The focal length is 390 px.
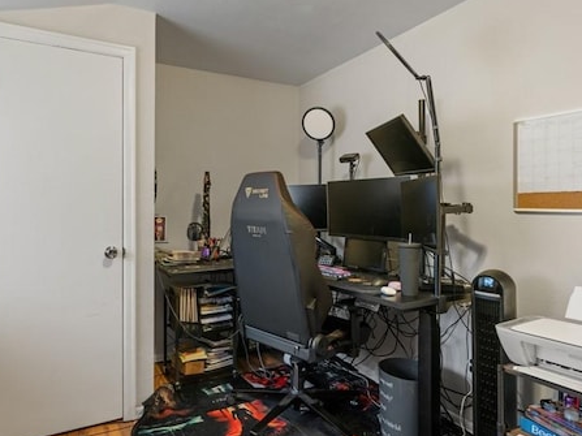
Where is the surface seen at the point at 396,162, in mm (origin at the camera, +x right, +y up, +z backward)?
(606, 325, -2347)

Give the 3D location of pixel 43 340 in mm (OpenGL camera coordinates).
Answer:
(-1273, -630, -1909)

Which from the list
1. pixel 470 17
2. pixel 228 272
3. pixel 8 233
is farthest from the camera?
pixel 228 272

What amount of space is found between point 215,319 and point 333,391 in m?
0.91

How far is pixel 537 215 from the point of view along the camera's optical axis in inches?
74.7

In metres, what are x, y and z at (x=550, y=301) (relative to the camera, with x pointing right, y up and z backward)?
(1.14, -0.37, -1.84)

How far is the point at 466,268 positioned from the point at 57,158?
7.40 feet

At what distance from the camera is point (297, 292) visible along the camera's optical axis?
6.00ft

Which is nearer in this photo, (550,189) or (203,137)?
(550,189)

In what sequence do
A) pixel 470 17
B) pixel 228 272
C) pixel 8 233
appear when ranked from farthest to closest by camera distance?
pixel 228 272
pixel 470 17
pixel 8 233

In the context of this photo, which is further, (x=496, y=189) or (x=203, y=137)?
(x=203, y=137)

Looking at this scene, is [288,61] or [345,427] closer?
[345,427]

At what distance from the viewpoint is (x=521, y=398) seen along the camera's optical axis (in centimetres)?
184

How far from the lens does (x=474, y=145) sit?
7.11 ft

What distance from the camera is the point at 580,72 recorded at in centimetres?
174

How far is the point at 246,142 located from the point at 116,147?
144 centimetres

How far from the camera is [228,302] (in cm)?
274

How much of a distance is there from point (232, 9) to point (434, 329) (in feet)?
6.52

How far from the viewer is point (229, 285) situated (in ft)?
9.10

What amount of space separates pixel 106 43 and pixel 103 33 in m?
0.07

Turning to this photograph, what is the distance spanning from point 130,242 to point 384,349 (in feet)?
5.83

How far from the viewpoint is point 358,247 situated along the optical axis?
2585 millimetres

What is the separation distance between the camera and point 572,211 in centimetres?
176
